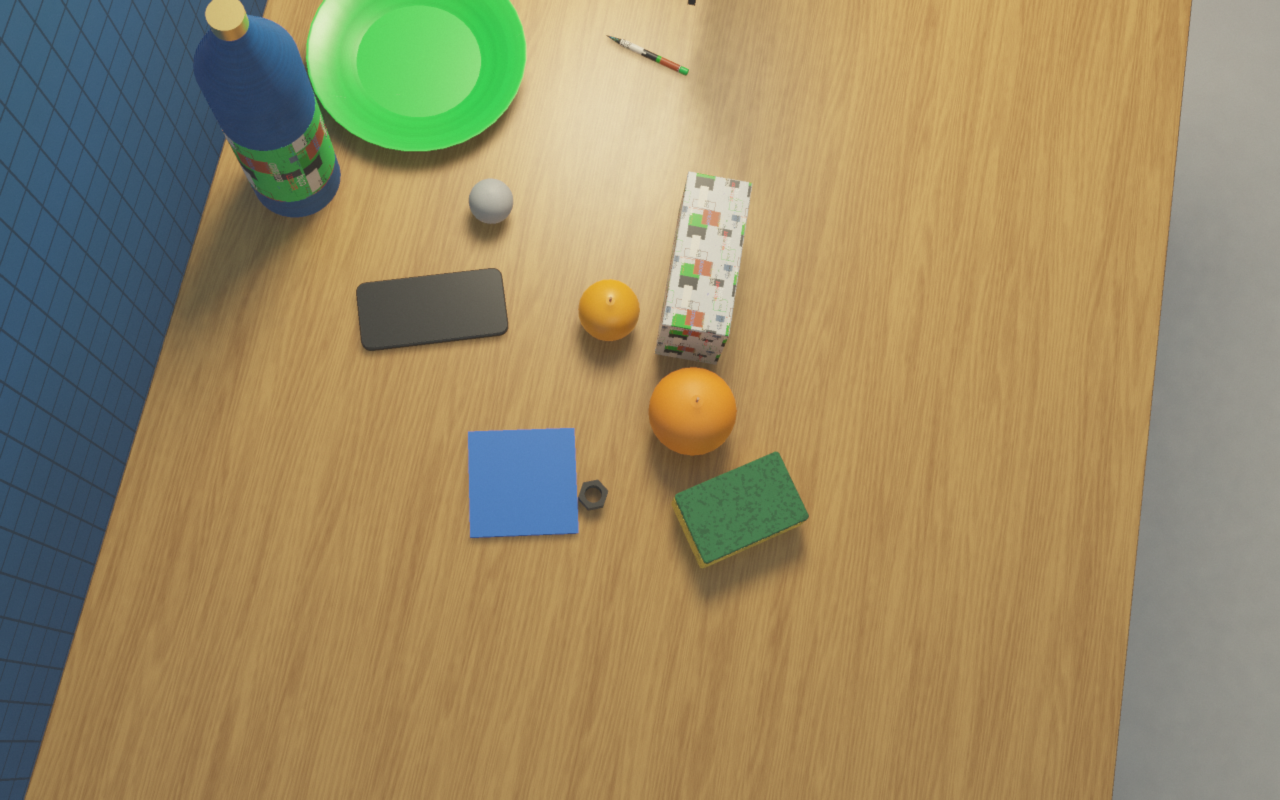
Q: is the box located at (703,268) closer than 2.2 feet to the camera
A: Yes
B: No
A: B
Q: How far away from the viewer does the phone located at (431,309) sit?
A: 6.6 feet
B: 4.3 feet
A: B
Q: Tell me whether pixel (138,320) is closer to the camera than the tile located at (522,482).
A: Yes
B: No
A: B
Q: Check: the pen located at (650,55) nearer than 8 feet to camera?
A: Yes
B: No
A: A
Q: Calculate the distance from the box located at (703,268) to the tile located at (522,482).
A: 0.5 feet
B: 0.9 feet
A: B
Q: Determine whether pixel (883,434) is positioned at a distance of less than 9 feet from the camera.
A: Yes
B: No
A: A
